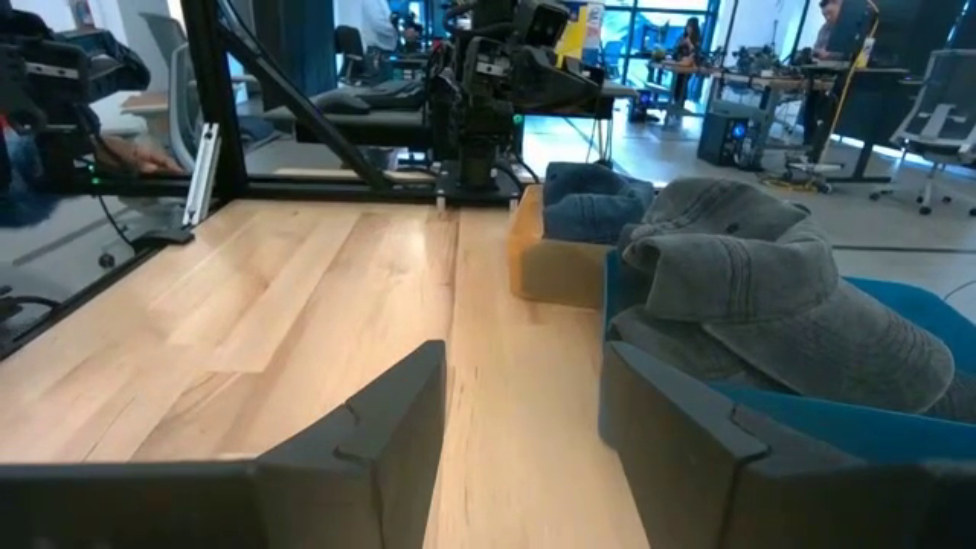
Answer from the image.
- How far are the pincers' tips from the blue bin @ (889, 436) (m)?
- 0.277 m
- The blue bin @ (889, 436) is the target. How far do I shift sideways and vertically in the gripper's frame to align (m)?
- right: 0.213 m, then down: 0.123 m
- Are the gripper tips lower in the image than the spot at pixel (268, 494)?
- no
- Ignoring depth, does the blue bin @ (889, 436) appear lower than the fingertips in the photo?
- yes
